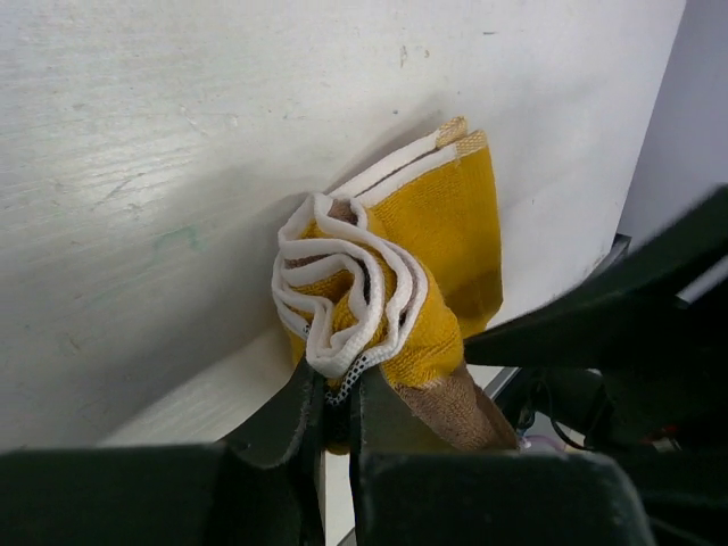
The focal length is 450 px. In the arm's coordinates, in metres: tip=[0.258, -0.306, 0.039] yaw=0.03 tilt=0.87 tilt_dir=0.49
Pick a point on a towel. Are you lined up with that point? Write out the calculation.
Towel: pixel (388, 264)
Spot straight below the gripper: (346, 349)
Gap right in the picture ≈ 0.008 m
Gap up in the picture ≈ 0.032 m
Picture right, in the arm's axes = (cos(yaw), sin(yaw)) = (cos(0.03), sin(0.03)) = (1.000, 0.030)
Picture up, in the arm's axes = (-sin(yaw), cos(yaw)) = (-0.030, 1.000)
Move = gap right × picture right + gap up × picture up = 0.008 × (1.000, 0.030) + 0.032 × (-0.030, 1.000) = (0.007, 0.032) m
Target = tip + move = (0.258, -0.306) + (0.007, 0.032) = (0.265, -0.274) m
Length of the move = √(0.007² + 0.032²) = 0.033 m
Lined up (within 0.02 m)? 0.033 ≥ 0.02, so no
